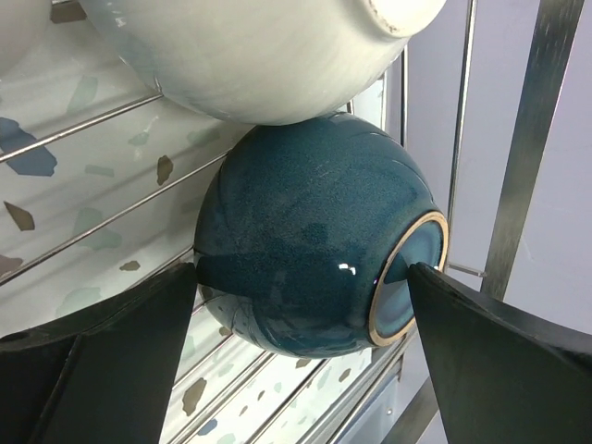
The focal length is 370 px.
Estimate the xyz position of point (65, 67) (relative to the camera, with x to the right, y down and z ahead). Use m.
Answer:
(-0.079, -0.053, 0.119)

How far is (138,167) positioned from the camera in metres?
0.149

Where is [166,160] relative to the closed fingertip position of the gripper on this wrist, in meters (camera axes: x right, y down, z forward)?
(-0.058, -0.047, 0.007)

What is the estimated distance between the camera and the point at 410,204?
130 mm

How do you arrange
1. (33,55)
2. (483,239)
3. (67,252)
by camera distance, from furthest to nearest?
(483,239), (67,252), (33,55)

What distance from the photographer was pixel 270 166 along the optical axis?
0.125 metres

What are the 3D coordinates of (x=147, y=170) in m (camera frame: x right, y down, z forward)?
(-0.065, -0.024, 0.152)

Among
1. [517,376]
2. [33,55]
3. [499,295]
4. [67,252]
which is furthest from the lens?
[499,295]

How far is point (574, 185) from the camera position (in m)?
0.247

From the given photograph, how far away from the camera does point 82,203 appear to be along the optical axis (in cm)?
13.8

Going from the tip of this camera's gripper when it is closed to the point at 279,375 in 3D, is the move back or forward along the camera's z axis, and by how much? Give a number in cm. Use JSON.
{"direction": "forward", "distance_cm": 13.4}

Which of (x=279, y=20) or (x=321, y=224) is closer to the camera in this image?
(x=279, y=20)

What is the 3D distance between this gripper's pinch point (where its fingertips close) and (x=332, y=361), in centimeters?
22.3

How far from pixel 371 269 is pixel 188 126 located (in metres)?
0.100

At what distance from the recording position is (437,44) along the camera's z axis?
265 millimetres

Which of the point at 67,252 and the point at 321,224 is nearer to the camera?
the point at 321,224

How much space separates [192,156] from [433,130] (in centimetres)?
21.1

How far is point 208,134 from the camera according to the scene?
16.7cm

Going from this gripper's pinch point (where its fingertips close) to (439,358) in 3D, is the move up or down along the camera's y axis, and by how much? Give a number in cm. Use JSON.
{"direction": "down", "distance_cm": 2.3}

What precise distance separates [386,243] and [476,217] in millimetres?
220

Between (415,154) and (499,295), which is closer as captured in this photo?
(499,295)

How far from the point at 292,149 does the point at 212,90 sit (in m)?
0.039

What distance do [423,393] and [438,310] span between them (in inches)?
4.39

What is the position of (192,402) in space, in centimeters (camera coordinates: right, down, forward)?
(-6.8, 10.8, 22.3)

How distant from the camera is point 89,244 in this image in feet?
0.477

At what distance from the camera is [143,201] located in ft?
0.510

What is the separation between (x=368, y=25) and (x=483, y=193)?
0.246m
